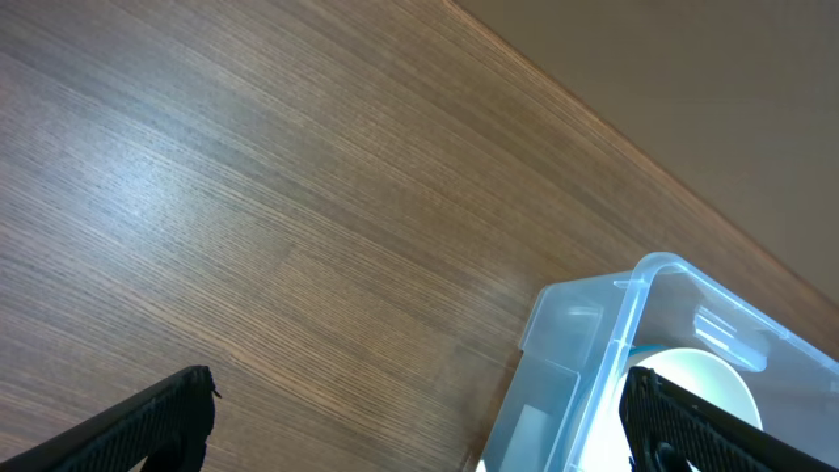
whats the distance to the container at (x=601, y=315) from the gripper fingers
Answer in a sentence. From the end effector fingertips to the container it is 24.1 centimetres.
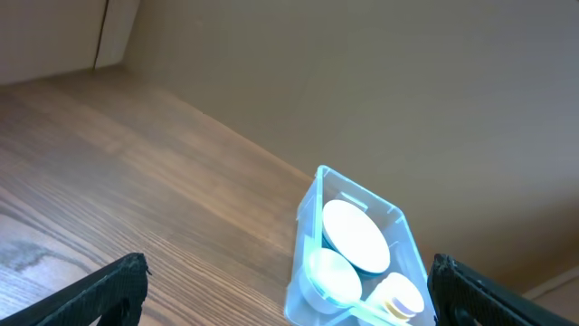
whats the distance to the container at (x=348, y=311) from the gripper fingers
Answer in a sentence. From the end effector fingertips to the container at (x=348, y=311) it is 44.6 centimetres.
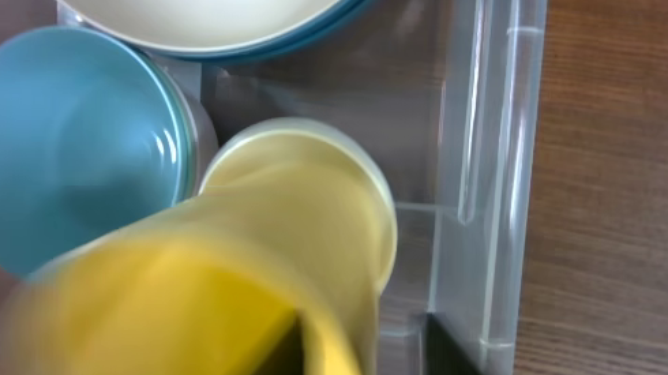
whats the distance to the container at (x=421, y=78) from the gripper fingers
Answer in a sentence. From the end effector fingertips to the container at (x=421, y=78) it is 17.6 centimetres.
